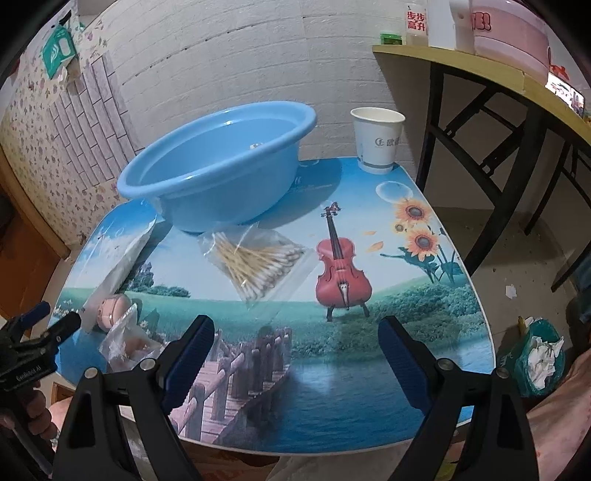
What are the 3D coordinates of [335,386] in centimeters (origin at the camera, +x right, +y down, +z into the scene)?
(2.7, 9.0, 13.3)

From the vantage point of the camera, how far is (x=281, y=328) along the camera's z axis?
168 millimetres

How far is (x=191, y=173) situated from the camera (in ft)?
0.499

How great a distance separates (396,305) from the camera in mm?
166

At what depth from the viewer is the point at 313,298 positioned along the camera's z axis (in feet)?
0.597

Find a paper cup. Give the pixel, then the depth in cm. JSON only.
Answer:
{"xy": [378, 142], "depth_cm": 25.0}

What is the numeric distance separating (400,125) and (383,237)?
153 millimetres

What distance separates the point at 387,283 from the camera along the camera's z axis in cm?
18.0

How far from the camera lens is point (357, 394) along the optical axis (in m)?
0.127

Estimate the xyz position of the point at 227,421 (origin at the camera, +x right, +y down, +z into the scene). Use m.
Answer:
(-0.049, 0.118, 0.122)

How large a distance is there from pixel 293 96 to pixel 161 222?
0.581 metres

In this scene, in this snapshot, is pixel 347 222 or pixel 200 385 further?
pixel 347 222

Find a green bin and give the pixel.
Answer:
(539, 357)

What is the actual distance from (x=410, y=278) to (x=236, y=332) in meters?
0.154

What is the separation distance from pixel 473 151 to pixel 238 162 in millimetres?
941

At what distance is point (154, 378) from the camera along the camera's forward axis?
0.197ft

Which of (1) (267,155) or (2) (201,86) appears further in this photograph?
(2) (201,86)

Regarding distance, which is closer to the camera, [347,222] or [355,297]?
[355,297]

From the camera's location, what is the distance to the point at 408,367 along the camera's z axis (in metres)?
0.073
